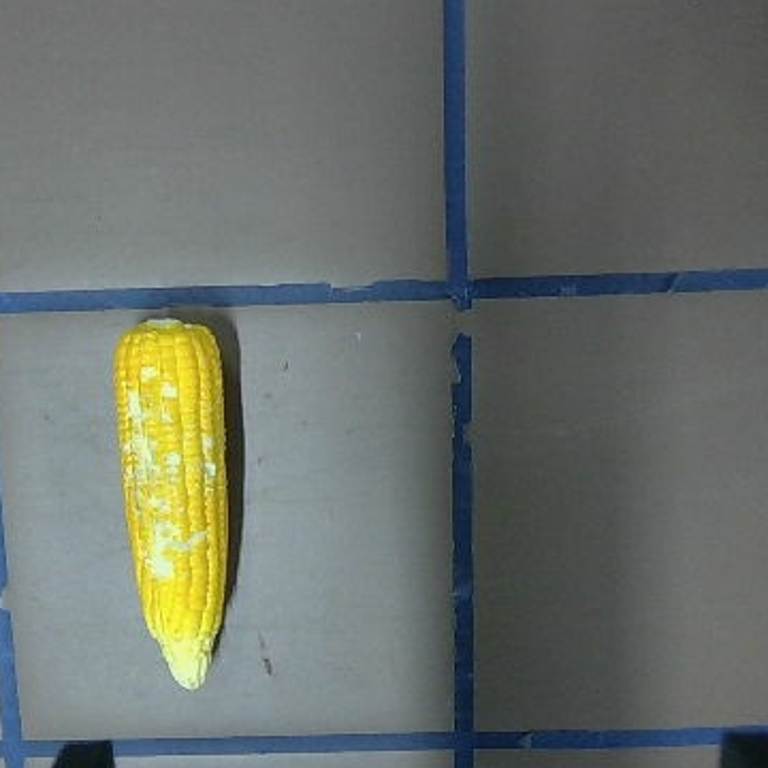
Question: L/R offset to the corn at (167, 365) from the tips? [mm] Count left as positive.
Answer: 88

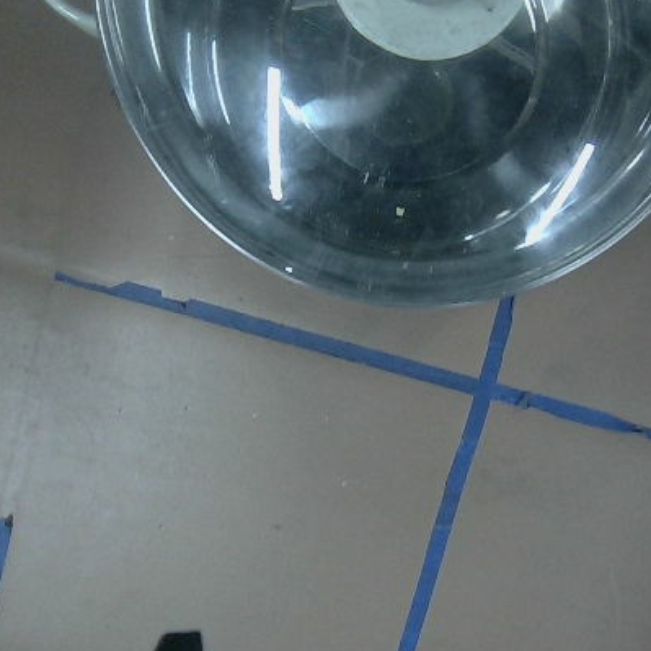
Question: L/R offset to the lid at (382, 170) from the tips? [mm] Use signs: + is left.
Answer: 8

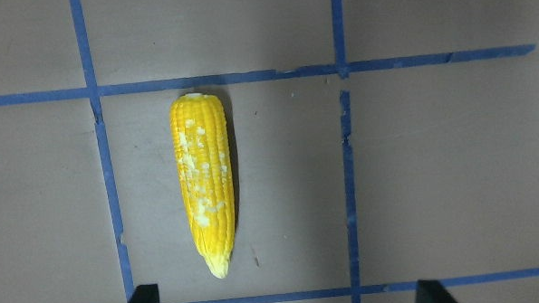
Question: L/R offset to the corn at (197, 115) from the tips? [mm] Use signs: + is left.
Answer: 60

